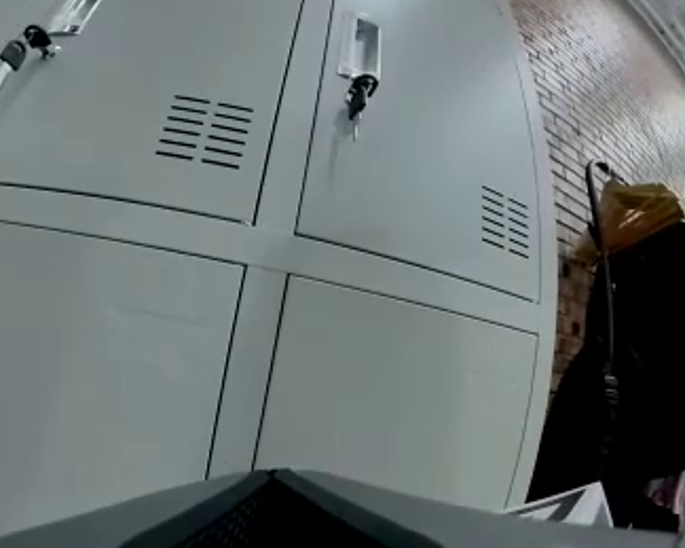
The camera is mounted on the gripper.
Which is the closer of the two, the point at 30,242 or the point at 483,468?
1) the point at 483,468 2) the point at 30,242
2
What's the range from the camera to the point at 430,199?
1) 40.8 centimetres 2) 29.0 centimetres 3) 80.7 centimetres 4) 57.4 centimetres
2
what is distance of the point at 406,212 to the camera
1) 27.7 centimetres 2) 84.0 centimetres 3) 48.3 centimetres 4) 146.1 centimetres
1
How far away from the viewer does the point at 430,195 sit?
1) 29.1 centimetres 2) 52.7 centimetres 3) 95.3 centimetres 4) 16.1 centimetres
1
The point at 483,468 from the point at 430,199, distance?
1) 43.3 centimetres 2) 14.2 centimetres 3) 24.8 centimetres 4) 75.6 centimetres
3
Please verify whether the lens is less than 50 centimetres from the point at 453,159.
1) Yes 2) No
1
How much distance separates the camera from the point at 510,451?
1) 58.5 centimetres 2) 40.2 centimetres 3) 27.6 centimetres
3
